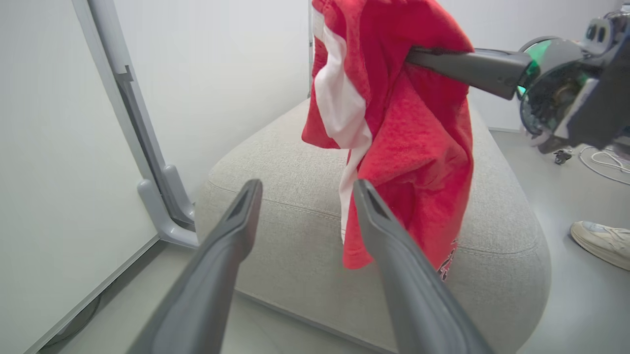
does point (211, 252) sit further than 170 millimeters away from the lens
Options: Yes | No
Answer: No
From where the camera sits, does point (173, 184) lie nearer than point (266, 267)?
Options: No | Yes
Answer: No
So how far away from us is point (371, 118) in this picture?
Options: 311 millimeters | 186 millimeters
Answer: 186 millimeters
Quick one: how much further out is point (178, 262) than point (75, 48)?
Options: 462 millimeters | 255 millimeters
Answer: 255 millimeters
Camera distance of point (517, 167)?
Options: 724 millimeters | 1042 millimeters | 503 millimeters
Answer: 1042 millimeters
